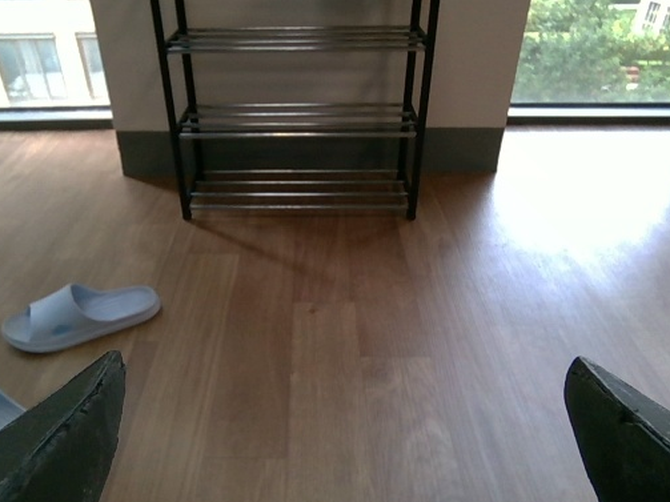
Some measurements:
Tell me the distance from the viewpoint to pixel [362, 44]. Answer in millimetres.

~1117 millimetres.

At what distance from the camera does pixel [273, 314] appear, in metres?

~0.883 metres.

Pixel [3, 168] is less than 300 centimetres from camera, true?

Yes.

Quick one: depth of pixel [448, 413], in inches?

~28.7 inches.

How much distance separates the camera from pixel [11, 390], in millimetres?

~726 millimetres.

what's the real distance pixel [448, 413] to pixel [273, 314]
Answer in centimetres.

~32.0 centimetres.

